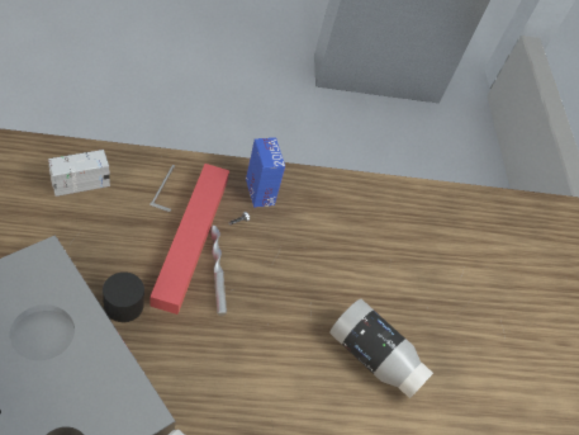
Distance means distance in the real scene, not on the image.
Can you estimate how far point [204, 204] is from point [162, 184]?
About 6 cm.
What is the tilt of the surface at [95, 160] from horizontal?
About 1°.
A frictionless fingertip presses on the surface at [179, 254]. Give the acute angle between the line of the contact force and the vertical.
About 0°.
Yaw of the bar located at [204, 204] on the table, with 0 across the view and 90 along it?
About 77°.
